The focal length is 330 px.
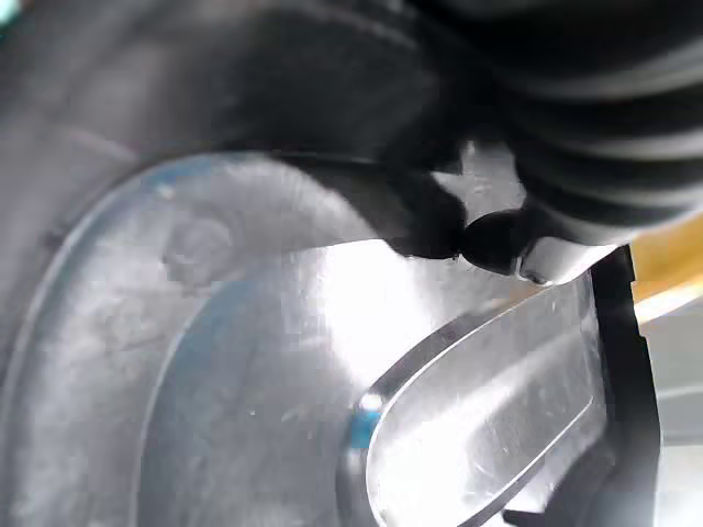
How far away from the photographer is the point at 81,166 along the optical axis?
6.3cm

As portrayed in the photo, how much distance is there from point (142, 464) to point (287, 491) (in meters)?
0.036

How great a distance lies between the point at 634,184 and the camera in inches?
2.48

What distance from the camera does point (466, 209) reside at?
13.2cm

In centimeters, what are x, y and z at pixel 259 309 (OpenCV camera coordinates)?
(-2.6, 0.9, 8.4)

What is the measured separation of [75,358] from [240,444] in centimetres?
4.0

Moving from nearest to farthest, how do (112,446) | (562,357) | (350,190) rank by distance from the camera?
(112,446)
(350,190)
(562,357)

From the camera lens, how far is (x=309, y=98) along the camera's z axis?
0.076m

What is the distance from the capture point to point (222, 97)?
0.069 meters

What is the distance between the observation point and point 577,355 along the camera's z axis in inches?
7.73

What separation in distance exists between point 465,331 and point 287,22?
0.331 ft

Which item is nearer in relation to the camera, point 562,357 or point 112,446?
point 112,446

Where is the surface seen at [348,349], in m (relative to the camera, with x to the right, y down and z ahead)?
(-0.004, 0.022, 0.096)

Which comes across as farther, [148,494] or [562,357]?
[562,357]

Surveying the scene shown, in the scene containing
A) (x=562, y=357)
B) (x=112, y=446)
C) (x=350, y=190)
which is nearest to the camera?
(x=112, y=446)

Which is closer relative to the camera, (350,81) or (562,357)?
(350,81)

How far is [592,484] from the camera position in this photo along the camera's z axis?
22.1 centimetres

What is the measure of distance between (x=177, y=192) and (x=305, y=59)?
0.131ft

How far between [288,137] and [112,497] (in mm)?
87

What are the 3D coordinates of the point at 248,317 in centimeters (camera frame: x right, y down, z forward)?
(-2.8, 1.1, 8.3)

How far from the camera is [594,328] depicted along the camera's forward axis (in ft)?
0.691

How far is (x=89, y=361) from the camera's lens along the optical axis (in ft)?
0.209
